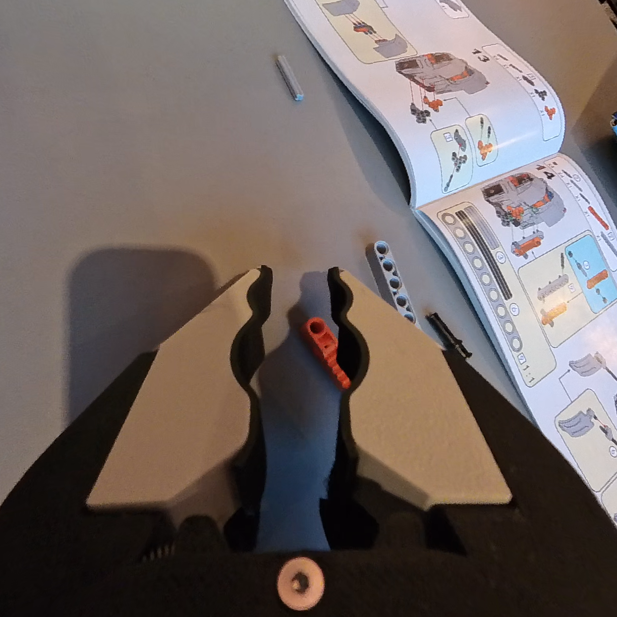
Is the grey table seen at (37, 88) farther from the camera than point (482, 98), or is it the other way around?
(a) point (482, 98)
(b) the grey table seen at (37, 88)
a
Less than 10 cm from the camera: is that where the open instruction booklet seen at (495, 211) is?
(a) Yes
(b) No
b
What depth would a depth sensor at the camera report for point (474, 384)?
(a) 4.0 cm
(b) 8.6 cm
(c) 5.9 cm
b
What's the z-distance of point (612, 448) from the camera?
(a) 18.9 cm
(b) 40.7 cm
a
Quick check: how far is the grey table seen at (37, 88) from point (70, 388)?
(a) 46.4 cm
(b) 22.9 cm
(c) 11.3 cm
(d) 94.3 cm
c
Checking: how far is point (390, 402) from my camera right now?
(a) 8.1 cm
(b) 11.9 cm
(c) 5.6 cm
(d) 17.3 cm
a
